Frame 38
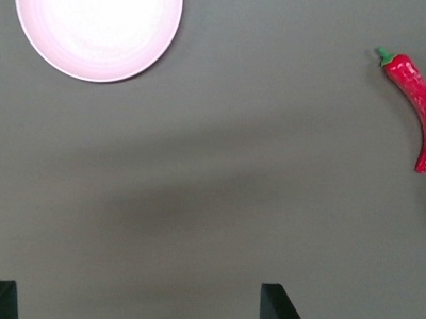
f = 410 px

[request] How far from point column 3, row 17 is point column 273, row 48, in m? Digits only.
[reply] 0.339
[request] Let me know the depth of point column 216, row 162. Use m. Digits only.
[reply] 0.548
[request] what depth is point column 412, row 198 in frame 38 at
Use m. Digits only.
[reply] 0.583
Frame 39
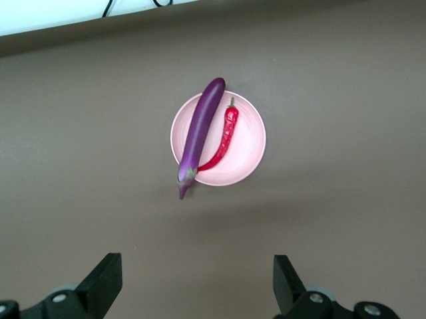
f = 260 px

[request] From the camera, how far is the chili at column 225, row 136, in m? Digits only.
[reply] 0.532
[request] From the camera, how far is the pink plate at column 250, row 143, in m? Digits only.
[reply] 0.545
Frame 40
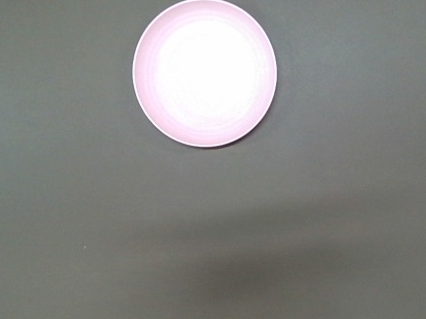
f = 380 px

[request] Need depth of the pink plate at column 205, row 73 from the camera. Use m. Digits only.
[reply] 0.548
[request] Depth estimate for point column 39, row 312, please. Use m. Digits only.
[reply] 0.616
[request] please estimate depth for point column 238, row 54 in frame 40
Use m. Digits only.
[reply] 0.540
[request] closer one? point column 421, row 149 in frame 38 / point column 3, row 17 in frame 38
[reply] point column 3, row 17 in frame 38
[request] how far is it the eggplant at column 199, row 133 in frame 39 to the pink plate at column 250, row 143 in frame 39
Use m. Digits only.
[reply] 0.113
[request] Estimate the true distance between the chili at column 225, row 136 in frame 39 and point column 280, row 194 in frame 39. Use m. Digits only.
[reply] 0.174
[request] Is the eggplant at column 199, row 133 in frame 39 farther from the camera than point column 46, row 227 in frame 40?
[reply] No.
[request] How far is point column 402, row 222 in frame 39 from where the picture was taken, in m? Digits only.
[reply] 0.542
